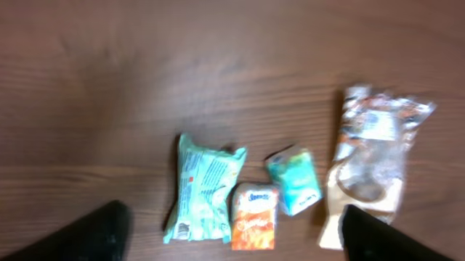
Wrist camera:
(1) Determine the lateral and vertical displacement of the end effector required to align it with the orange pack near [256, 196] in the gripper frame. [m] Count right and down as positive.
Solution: (0.027, 0.116)
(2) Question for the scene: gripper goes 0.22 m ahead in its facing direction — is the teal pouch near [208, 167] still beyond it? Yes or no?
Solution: No.
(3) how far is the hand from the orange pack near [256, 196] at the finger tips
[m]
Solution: 0.184
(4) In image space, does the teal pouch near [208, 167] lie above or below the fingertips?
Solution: Above.
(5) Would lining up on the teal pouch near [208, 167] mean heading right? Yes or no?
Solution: No.
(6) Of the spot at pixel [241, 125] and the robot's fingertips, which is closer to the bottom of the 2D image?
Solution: The robot's fingertips.
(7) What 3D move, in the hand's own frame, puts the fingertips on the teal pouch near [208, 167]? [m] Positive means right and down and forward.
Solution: (-0.025, 0.070, 0.134)
